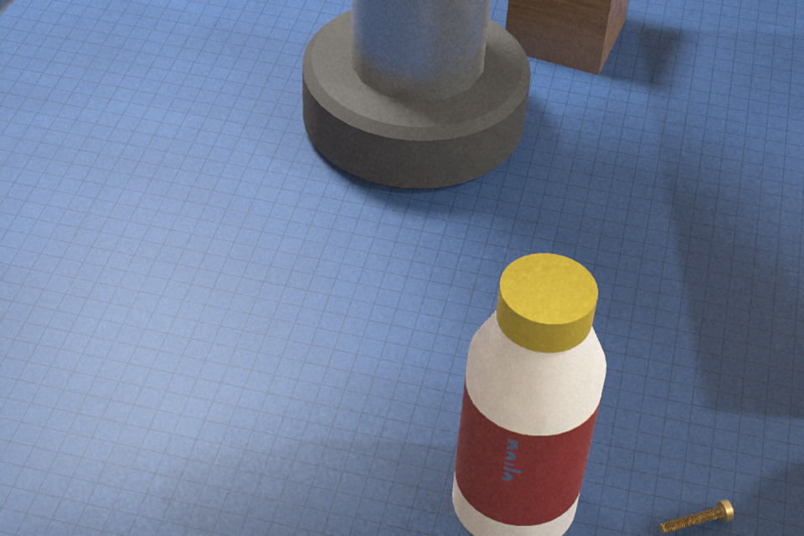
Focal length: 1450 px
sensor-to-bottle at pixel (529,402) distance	449 millimeters.
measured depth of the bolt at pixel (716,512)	512 millimeters.
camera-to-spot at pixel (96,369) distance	553 millimeters.
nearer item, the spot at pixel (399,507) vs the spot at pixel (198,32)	The spot at pixel (399,507).
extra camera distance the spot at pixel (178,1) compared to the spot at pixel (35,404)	182 millimeters.
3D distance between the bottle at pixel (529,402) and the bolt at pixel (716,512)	106 millimeters.
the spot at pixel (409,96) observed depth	618 millimeters.
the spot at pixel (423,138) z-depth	608 millimeters.
